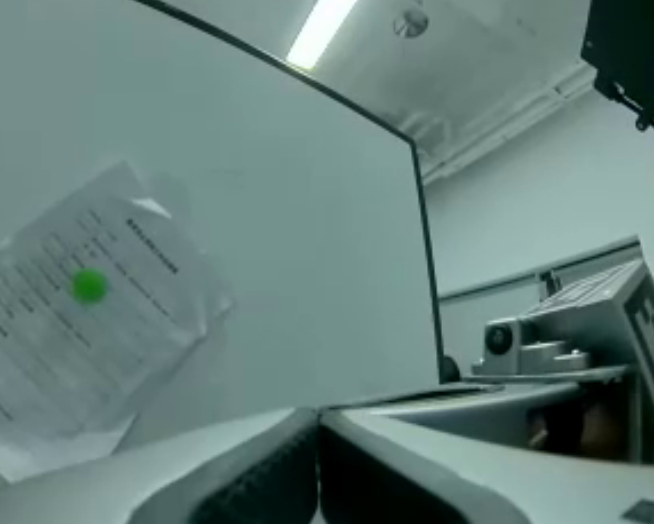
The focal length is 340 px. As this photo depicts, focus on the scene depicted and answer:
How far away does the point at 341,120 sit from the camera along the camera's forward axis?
60.1cm

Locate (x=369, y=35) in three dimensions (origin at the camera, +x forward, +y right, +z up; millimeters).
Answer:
(2304, 332, 1716)

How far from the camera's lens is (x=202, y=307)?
14.00 inches

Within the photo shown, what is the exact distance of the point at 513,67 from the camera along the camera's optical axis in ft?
8.222

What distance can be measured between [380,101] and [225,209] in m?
2.985

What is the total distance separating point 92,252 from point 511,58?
3.252 m

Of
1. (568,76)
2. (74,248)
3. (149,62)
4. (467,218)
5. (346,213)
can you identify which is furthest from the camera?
(467,218)

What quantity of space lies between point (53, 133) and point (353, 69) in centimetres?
280.7

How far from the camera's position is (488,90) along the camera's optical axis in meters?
2.728

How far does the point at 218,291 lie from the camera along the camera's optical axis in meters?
0.372

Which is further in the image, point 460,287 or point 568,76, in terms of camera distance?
point 460,287

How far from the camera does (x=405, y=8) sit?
5.068 ft

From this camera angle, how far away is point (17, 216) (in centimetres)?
25.1

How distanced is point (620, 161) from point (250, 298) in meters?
2.870

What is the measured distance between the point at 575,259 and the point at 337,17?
2355 millimetres

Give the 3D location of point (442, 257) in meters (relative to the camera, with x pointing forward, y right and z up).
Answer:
(3.373, 1.158, 0.039)

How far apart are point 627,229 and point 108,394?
291.2 centimetres

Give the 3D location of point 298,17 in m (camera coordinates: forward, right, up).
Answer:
(2.236, -0.207, 1.842)

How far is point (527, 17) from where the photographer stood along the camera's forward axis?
2059 mm

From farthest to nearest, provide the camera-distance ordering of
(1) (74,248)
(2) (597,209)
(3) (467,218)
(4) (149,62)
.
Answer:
(3) (467,218)
(2) (597,209)
(4) (149,62)
(1) (74,248)

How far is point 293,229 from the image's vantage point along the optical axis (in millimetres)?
467

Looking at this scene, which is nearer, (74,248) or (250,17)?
(74,248)

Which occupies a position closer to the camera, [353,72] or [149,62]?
[149,62]
